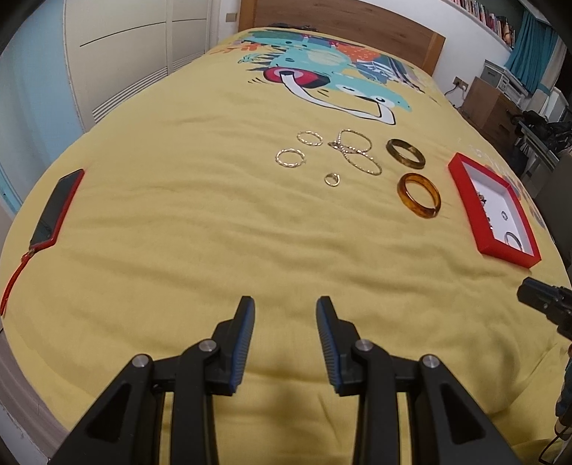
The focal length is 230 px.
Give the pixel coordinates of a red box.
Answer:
(490, 248)

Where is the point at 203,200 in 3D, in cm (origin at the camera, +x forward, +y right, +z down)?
(23.9, -9.0, -3.6)

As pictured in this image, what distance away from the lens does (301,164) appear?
28.9 cm

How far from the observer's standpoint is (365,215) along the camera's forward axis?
0.254 meters

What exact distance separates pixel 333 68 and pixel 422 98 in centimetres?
41.2

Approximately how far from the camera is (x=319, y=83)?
1.643 feet

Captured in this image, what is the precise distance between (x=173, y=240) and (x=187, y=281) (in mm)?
48

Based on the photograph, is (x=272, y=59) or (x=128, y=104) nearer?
(x=128, y=104)

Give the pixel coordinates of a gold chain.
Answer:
[358, 151]

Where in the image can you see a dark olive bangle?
(404, 153)

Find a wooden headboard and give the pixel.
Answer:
(348, 18)

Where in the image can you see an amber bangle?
(418, 194)

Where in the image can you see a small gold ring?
[332, 178]

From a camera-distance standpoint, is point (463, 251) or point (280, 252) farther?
point (463, 251)

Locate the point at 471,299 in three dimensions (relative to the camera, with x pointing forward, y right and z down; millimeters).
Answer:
(204, 231, 80)

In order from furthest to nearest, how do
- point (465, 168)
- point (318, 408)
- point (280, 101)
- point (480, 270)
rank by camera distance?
1. point (280, 101)
2. point (465, 168)
3. point (480, 270)
4. point (318, 408)

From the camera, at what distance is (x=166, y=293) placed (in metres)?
0.175

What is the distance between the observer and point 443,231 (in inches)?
10.22

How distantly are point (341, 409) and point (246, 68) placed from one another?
0.789m

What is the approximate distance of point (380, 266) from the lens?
219 millimetres

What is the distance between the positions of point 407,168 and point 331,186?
6.16 inches

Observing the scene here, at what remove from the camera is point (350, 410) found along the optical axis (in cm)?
13.5

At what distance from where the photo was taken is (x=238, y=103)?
0.388 meters
